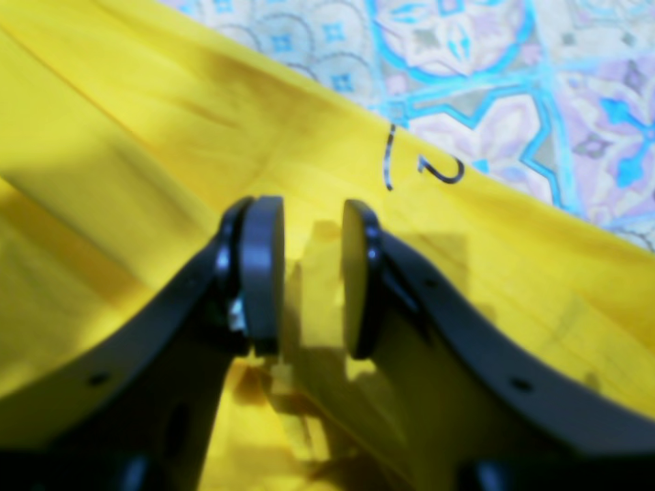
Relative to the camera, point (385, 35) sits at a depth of 193 millimetres.
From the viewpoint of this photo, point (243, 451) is 156 millimetres away.
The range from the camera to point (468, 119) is 192 millimetres.
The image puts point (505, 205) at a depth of 186 millimetres.
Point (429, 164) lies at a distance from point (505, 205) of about 42 millimetres.
